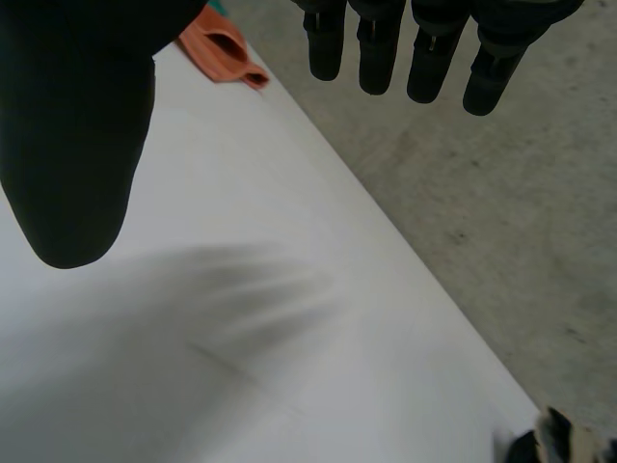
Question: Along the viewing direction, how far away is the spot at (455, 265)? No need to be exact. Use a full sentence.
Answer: The spot at (455, 265) lies at roughly 624 mm from the camera.

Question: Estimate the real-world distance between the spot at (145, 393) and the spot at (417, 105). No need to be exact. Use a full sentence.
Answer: Measured point to point, the spot at (145, 393) and the spot at (417, 105) are 625 mm apart.

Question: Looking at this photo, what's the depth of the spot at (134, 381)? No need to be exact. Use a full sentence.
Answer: In camera coordinates, the spot at (134, 381) has a depth of 167 mm.

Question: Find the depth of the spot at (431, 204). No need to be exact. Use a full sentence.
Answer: Looking through the camera, the spot at (431, 204) is about 644 mm away.

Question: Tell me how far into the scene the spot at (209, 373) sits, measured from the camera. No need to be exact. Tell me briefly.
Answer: The spot at (209, 373) is at a depth of 197 mm.

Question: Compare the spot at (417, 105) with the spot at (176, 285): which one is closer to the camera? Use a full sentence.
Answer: When the spot at (417, 105) and the spot at (176, 285) are compared by distance to the camera, the closer is the spot at (176, 285).

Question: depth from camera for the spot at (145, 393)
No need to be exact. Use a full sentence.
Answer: From the viewpoint of this photo, the spot at (145, 393) is 167 mm away.

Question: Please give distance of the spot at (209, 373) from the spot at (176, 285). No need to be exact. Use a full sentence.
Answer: The distance of the spot at (209, 373) from the spot at (176, 285) is about 55 mm.

